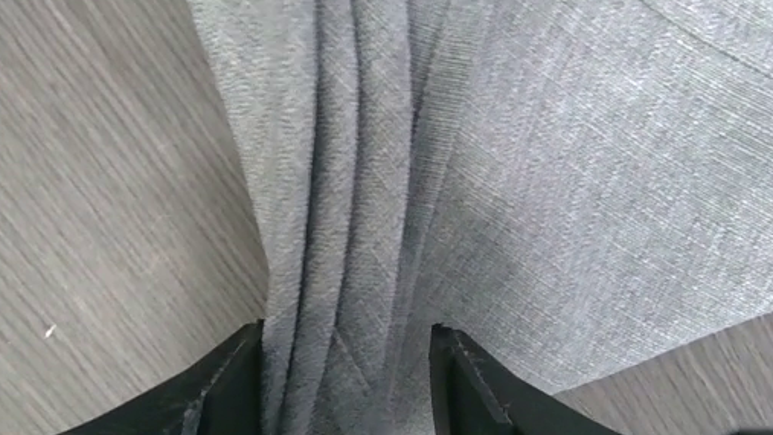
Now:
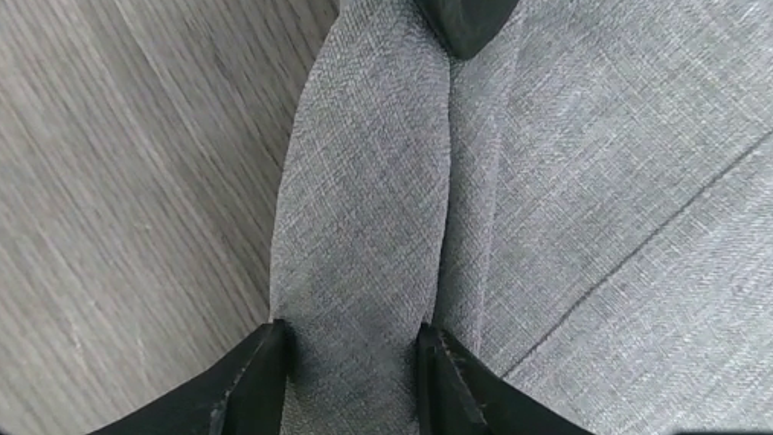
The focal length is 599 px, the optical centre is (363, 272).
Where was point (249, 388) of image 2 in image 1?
on the gripper
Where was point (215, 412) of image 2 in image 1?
on the gripper
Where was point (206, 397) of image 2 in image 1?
on the gripper
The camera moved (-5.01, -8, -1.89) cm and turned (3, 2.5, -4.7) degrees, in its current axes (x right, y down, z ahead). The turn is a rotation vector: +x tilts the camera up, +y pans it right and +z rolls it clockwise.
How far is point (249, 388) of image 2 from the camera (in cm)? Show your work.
In image 1: it moves with the camera, so can't triangulate
Depth ≈ 10.2 cm
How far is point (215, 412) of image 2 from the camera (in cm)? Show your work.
In image 1: it moves with the camera, so can't triangulate
Depth ≈ 8.9 cm
